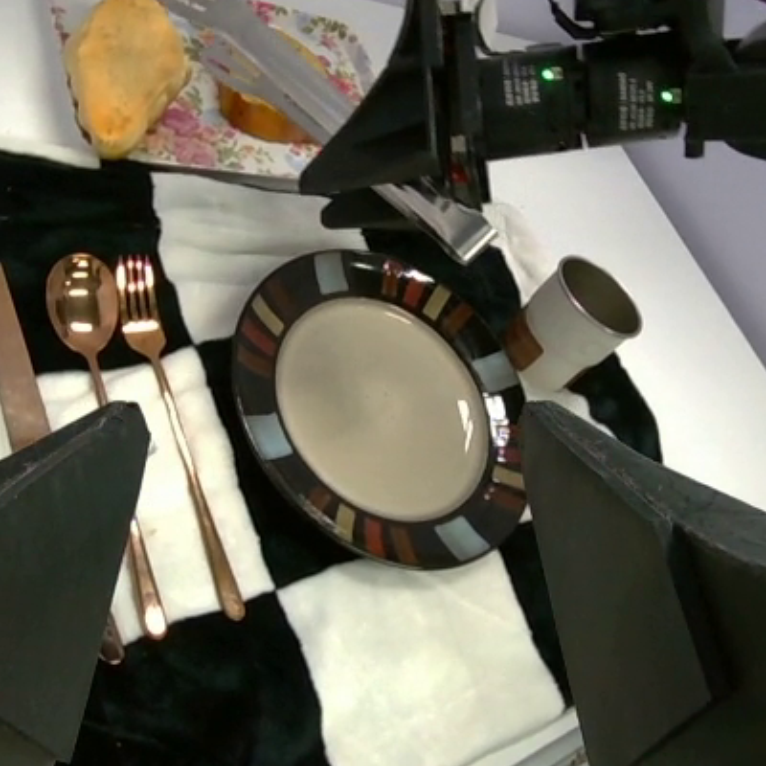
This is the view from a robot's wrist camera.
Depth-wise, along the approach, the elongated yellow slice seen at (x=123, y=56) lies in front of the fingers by 37 cm.
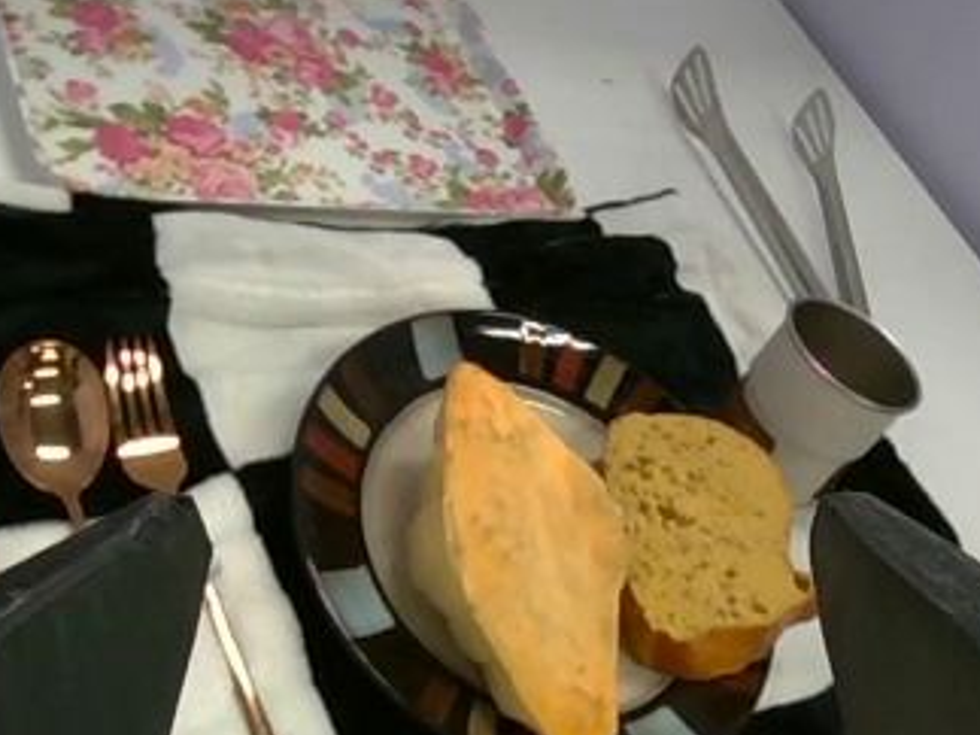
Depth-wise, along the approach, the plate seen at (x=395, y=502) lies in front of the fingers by 18 cm.
